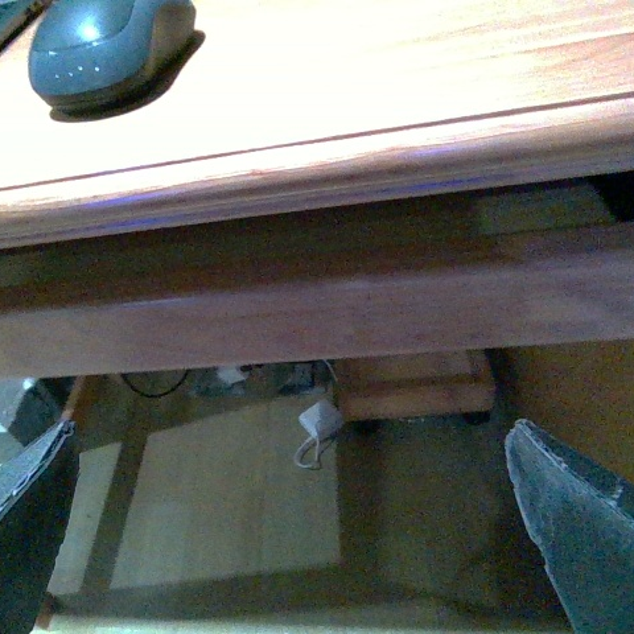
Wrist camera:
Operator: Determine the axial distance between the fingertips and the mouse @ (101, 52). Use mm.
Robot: Roughly 159 millimeters.
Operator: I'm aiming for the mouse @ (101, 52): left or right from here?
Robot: Left.
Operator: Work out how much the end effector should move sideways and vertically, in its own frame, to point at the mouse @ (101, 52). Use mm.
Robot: 67 millimeters to the left / 59 millimeters up.
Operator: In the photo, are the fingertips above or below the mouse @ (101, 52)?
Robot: Below.
